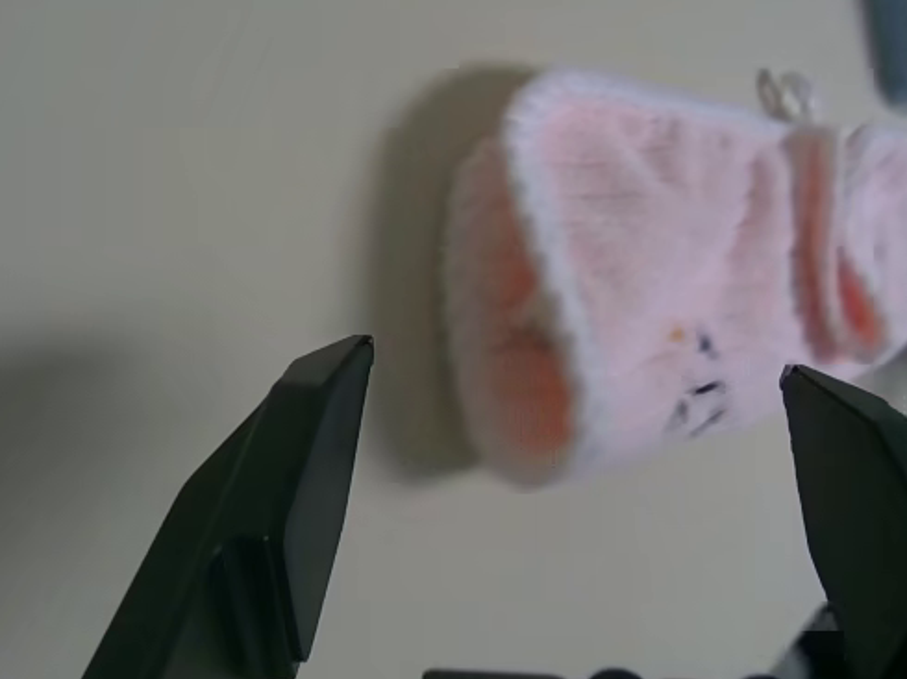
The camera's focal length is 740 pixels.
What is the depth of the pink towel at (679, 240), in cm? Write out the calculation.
Actual span ≈ 10.6 cm
Opposite edges: (667, 92), (696, 434)
Span in the image = √((696 - 667)² + (434 - 92)²) = 343 px
Distance from the camera = focal length · actual span / span in the image = 740 · 10.6 / 343 = 22.9 cm
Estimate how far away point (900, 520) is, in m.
0.086
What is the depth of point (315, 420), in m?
0.090
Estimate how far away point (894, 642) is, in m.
0.085
